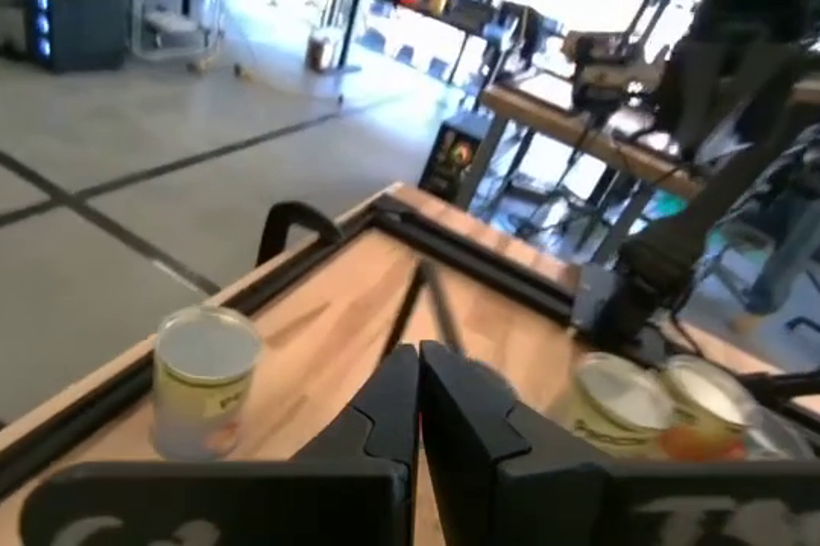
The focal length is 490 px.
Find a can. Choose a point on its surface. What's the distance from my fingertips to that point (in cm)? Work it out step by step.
Where the fingertips would meet: pixel (416, 363), depth ≈ 11.0 cm
Can: pixel (208, 343), depth ≈ 32.8 cm
Forward = object depth - fingertip depth = 32.8 - 11.0 = 21.8 cm
Right of the fingertips ≈ -11.8 cm
Down from the fingertips ≈ 2.5 cm
Total distance = √(forward² + right² + down²) = √(21.8² + (-11.8)² + 2.5²) = 24.9 cm
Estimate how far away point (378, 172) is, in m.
3.100
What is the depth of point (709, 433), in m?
0.355
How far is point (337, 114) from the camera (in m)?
3.752
